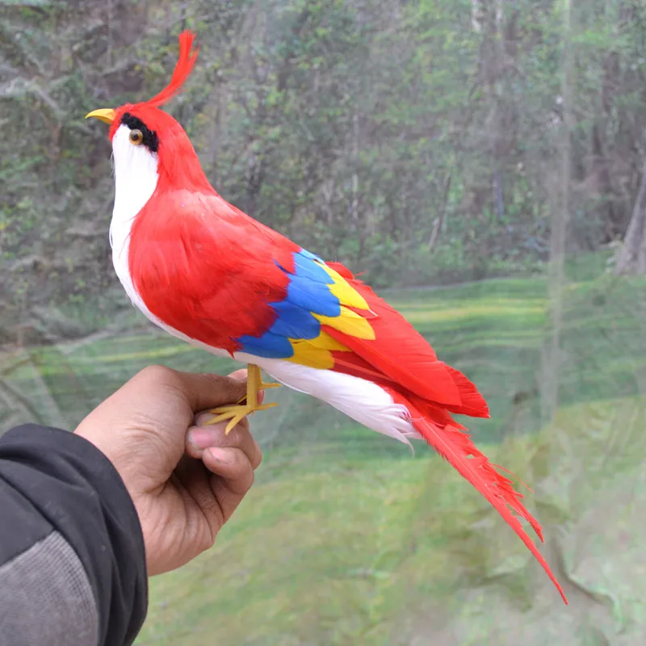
The red and white bird toy — how wide is it in reality, in cm? Roughly is fine. Digits only.
9
From this vantage point, how far off is the red and white bird toy, in cm? Roughly is fine. Digits only.
39
So how long's the red and white bird toy, in cm? Roughly is fine. Digits only.
30
Am I right that the red crest feather at (178, 71) is wider than 2 centimetres? Answer yes or no.
No.
